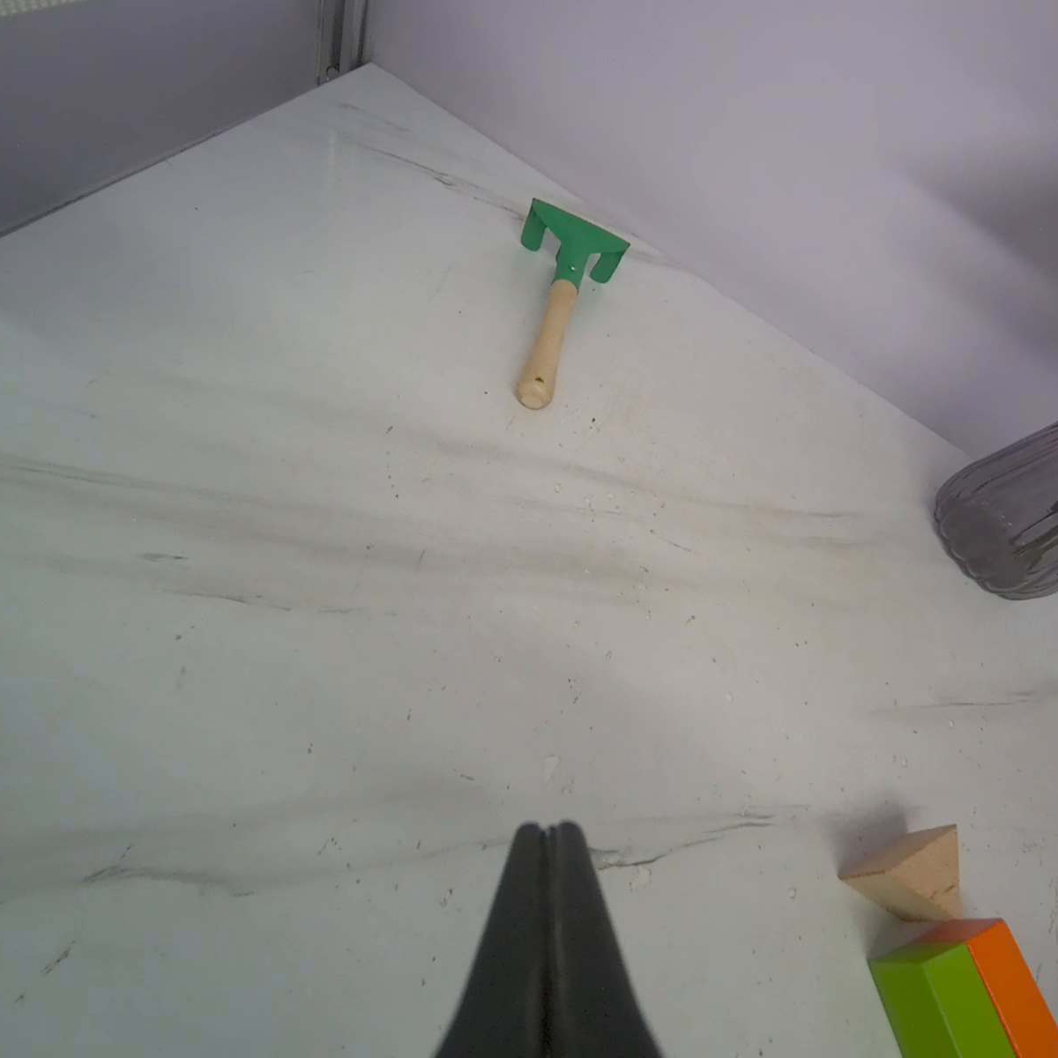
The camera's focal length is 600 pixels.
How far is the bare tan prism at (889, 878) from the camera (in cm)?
25.9
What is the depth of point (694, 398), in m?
0.426
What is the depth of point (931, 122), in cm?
42.0
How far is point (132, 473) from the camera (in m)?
0.256
